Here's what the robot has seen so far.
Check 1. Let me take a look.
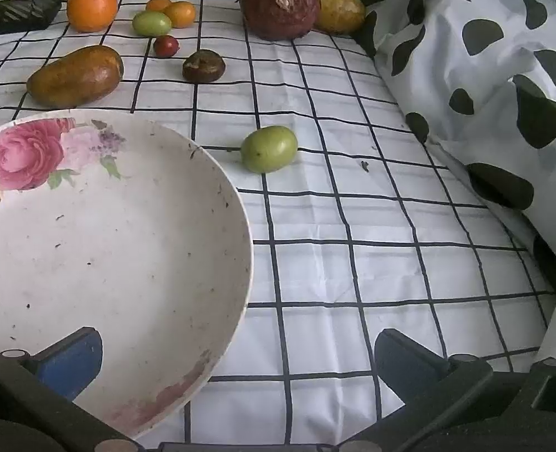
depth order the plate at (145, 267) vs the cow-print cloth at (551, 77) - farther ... The cow-print cloth.
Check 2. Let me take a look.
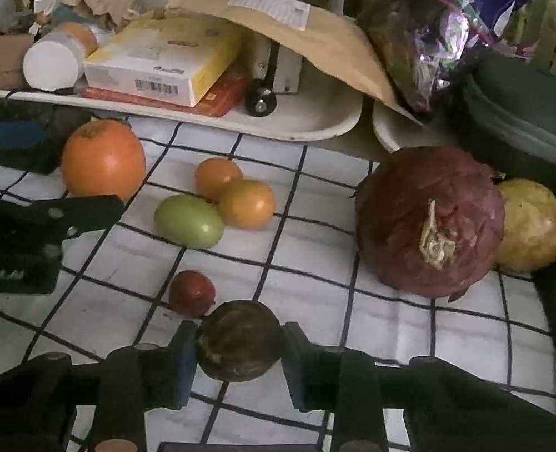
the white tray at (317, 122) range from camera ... 30.3 cm.
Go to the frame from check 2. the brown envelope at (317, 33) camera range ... 27.7 cm.
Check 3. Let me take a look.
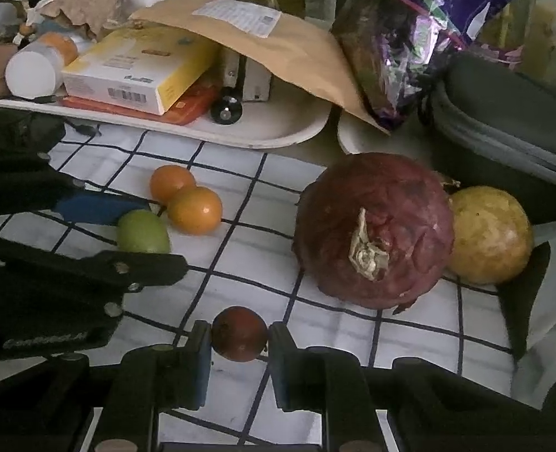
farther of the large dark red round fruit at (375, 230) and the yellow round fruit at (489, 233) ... The yellow round fruit.
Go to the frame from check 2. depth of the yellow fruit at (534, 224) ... 20.2 cm.
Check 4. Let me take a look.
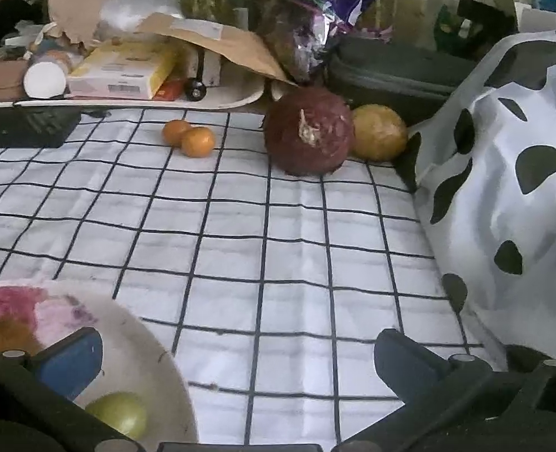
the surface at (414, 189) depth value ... 35.7 cm.
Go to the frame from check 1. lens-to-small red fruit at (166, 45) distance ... 32.7 cm.
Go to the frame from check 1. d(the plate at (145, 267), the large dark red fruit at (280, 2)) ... 26.9 cm.
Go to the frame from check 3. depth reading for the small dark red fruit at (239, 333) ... 13.9 cm.
